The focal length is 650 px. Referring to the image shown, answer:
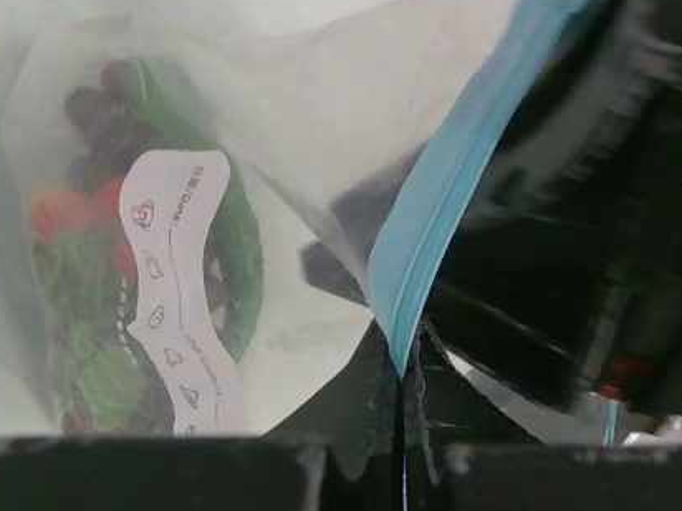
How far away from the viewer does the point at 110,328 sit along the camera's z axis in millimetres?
324

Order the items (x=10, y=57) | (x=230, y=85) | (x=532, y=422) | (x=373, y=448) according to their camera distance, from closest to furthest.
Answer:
1. (x=373, y=448)
2. (x=10, y=57)
3. (x=230, y=85)
4. (x=532, y=422)

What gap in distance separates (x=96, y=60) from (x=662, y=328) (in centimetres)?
30.7

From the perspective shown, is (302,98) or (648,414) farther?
(302,98)

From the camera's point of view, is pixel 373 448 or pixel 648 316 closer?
pixel 373 448

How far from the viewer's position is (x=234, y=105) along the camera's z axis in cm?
36.7

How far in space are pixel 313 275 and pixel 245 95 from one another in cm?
11.1

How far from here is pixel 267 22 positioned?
38.1cm

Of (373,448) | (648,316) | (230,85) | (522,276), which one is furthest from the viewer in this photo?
(230,85)

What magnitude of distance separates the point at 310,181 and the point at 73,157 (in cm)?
12.5

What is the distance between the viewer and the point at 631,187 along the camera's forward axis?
10.8cm

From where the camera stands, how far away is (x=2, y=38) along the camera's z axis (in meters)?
0.318

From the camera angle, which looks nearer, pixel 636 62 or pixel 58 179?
pixel 636 62

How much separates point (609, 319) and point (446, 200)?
42 millimetres

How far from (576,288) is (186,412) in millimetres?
234

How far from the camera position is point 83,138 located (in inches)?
13.11

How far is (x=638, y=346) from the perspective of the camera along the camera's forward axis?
0.128 meters

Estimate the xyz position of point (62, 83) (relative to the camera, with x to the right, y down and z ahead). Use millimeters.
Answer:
(-137, -85, 330)

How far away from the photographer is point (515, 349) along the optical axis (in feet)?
0.499

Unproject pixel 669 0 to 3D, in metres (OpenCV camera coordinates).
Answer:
(0.054, -0.042, 0.100)

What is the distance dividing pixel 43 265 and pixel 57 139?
62mm

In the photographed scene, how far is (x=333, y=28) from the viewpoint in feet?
1.310

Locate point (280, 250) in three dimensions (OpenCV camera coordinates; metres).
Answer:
(-0.035, -0.004, 0.382)
